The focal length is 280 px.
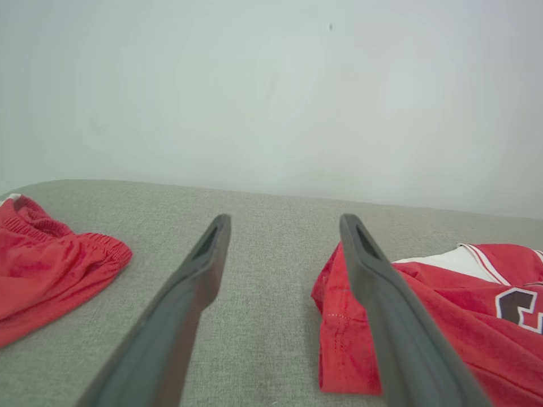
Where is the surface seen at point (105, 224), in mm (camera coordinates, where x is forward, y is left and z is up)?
(301, 178, -22)

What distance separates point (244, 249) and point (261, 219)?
6.4 centimetres

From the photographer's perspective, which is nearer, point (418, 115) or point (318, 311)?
point (318, 311)

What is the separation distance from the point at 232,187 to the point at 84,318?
39.1cm

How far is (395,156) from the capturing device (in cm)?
55.7

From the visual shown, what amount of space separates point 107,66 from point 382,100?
0.482m

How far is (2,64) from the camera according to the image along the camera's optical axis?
439 millimetres

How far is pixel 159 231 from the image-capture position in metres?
0.297

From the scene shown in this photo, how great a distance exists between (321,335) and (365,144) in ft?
1.440

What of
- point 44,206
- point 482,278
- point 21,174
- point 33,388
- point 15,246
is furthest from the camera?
point 21,174

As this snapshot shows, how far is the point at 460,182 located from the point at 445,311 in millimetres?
523

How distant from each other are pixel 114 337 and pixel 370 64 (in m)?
0.518

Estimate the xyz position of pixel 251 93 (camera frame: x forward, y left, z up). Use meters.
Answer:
(0.484, 0.036, 0.194)

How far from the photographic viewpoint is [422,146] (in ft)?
1.801

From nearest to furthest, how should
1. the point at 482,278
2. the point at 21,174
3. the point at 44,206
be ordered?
1. the point at 482,278
2. the point at 44,206
3. the point at 21,174

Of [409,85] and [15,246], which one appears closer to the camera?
[15,246]

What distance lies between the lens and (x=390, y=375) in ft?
0.207

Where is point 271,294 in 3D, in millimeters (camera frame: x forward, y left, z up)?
(240, 0, -78)

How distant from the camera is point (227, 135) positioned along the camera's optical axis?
1.702 feet

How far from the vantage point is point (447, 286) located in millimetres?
240

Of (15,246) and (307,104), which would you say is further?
(307,104)

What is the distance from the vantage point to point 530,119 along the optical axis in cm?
53.0

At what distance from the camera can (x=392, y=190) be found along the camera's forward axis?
0.596 meters
